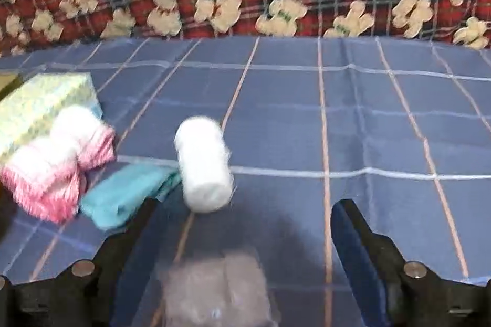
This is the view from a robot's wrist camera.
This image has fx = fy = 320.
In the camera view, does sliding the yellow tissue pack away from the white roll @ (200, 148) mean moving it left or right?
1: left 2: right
1
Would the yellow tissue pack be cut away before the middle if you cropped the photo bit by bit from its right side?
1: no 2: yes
1
